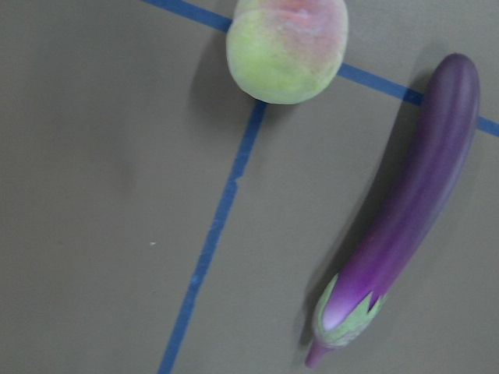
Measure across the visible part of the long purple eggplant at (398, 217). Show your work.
Physical size ~ 23.1 cm
Edges: (332, 349), (475, 67)
Apparent size = sqrt((475 - 332)**2 + (349 - 67)**2) = 316 px
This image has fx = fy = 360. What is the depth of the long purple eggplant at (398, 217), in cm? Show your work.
Distance from the camera = focal length * physical size / apparent size = 360 * 23.1 / 316 = 26.3 cm
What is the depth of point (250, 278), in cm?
28.6
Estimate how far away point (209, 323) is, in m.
0.287
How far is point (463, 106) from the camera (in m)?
0.251
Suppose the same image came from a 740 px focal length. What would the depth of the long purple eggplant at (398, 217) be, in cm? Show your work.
Distance from the camera = focal length * physical size / apparent size = 740 * 23.1 / 316 = 54.1 cm
